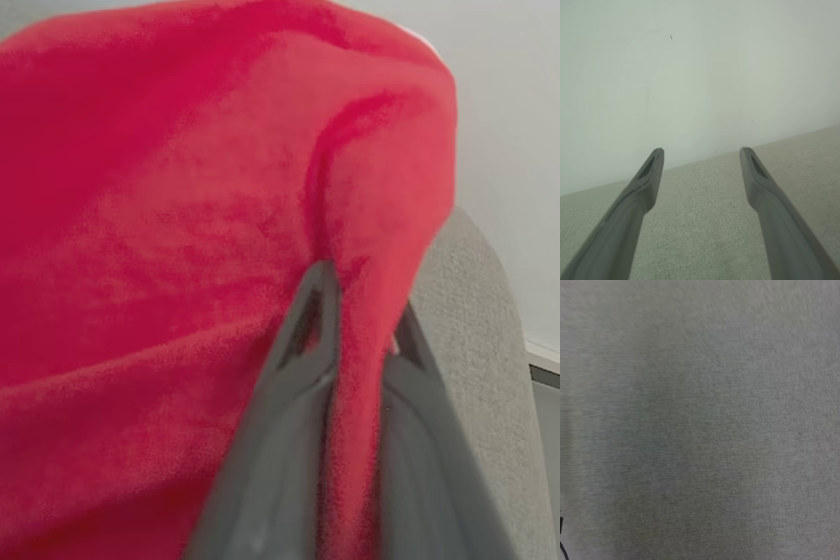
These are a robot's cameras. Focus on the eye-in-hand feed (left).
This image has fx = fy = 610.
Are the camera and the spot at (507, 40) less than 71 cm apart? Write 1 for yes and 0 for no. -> 1
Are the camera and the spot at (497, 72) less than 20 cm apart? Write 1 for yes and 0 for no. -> 0
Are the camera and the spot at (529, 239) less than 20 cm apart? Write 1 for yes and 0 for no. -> 0
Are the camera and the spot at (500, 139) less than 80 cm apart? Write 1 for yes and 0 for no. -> 1
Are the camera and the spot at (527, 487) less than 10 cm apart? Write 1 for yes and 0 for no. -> 0
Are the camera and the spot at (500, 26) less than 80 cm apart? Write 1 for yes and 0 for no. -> 1
